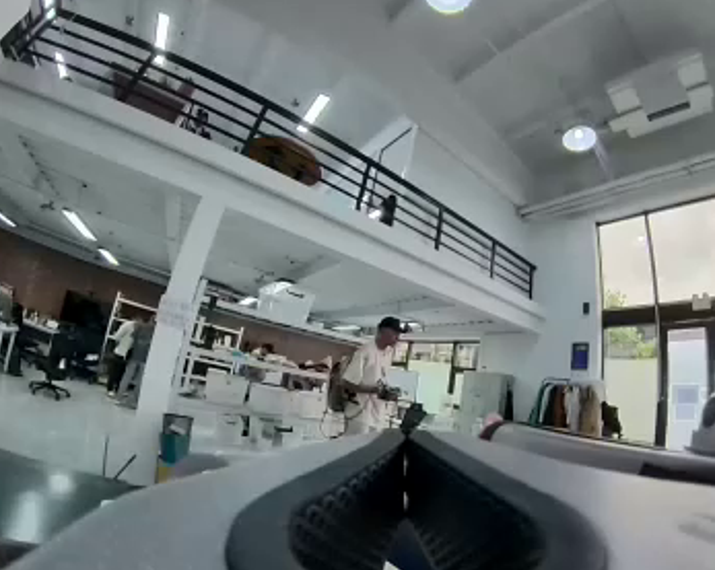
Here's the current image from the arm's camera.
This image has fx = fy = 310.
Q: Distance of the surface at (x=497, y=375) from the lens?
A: 518.9 centimeters.
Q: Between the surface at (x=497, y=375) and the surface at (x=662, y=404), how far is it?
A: 281.7 centimeters.
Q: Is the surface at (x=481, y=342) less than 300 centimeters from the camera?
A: No.
